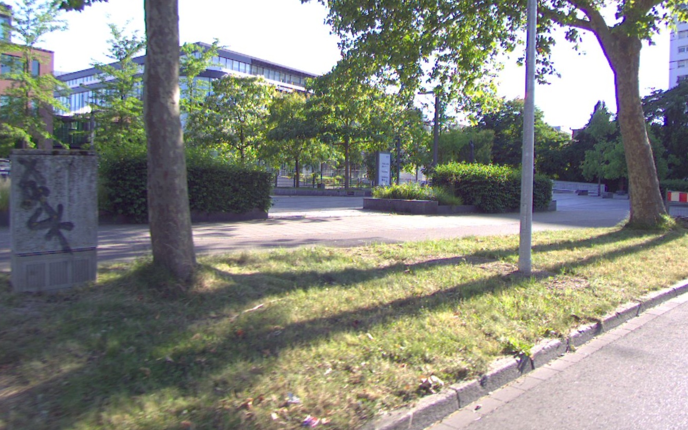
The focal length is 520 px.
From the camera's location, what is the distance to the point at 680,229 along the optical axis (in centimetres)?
1259

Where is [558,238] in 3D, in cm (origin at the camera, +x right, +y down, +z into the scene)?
(433, 45, 1090)

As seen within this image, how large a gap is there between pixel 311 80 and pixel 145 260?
24.7m

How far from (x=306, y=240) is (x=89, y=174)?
479 cm

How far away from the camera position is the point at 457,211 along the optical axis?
703 inches

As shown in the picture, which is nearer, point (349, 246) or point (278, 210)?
point (349, 246)

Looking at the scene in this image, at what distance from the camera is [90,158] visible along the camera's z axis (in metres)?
5.04

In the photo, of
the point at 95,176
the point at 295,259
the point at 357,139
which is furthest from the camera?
the point at 357,139

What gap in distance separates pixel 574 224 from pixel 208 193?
32.2 ft

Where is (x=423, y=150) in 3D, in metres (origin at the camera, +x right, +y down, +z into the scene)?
(6.19, -4.94, 41.16)

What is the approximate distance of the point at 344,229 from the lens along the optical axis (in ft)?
37.7

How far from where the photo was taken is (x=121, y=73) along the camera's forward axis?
31.3m

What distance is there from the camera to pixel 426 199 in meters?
17.5

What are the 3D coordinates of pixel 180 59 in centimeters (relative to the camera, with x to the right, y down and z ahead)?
(-173, -158, 525)

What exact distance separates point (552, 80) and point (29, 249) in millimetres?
10273

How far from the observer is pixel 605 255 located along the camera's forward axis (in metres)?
9.16

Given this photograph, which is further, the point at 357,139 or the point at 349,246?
the point at 357,139

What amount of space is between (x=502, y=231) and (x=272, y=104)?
22.5 metres

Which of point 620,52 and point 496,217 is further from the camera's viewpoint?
point 496,217

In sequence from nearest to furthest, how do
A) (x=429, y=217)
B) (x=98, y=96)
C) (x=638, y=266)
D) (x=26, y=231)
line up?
(x=26, y=231) < (x=638, y=266) < (x=429, y=217) < (x=98, y=96)

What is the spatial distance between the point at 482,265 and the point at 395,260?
1.21 metres

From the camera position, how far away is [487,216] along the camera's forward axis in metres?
16.2

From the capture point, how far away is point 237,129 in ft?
103
